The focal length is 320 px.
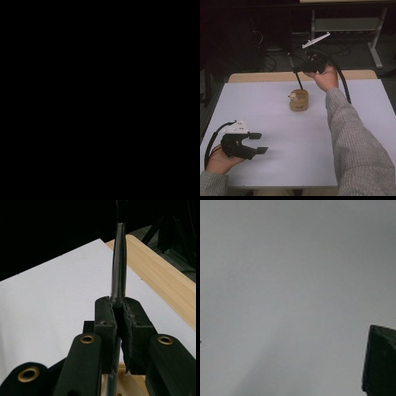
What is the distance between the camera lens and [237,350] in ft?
0.654

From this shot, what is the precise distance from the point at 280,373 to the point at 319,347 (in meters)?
0.035

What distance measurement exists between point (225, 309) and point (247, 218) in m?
0.098

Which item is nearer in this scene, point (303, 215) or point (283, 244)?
point (283, 244)

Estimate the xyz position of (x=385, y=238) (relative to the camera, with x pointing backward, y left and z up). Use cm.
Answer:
(-30.2, -7.6, 5.2)

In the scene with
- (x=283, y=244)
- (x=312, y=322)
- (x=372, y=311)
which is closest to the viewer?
(x=312, y=322)

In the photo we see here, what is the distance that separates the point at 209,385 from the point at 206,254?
0.107 m

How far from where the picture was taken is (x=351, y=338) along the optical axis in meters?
0.228

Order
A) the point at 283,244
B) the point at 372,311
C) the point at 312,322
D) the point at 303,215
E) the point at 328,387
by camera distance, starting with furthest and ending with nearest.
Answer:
the point at 303,215
the point at 283,244
the point at 372,311
the point at 312,322
the point at 328,387

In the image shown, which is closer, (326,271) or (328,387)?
(328,387)

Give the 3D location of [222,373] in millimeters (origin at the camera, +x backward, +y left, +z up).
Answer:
(-187, 47, -47)

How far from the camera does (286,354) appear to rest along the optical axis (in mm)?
207

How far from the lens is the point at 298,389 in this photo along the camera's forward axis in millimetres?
194

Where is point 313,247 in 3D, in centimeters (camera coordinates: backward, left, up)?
(-27.4, -1.2, 4.2)

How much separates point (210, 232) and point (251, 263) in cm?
4.5

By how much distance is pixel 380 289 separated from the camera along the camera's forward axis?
26.3cm

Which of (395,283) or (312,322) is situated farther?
(395,283)

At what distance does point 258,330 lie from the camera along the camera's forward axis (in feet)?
0.699

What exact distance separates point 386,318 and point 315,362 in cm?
7.0

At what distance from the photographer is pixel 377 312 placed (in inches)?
9.77

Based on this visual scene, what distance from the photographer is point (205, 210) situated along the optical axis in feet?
0.888

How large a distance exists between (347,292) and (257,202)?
0.389ft

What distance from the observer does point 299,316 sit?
0.228 meters
